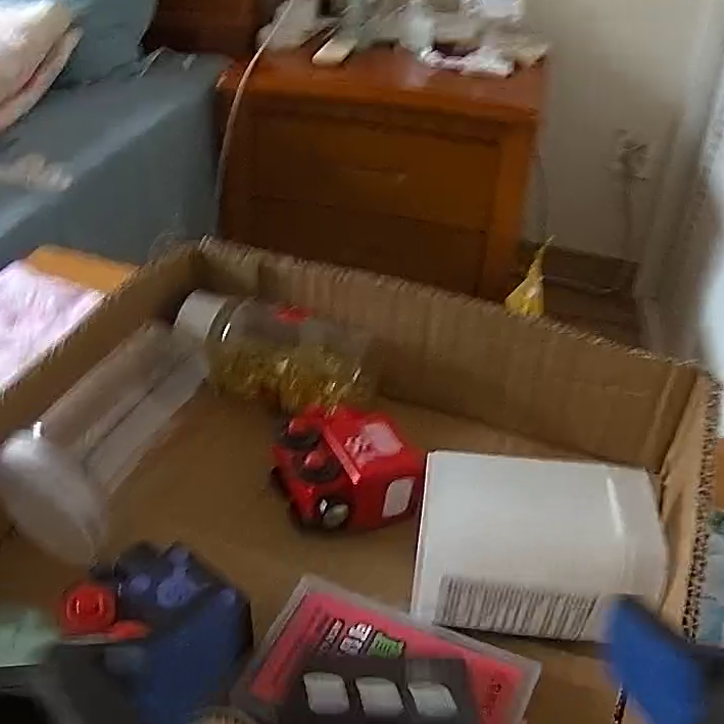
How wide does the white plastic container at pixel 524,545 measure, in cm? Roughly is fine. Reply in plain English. Edge to edge, the white plastic container at pixel 524,545 spans 8 cm.
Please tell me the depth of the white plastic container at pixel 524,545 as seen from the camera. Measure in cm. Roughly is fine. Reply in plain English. Measured from the camera, the white plastic container at pixel 524,545 is 24 cm away.
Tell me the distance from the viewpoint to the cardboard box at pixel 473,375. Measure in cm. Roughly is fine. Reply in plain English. In this image, the depth of the cardboard box at pixel 473,375 is roughly 35 cm.
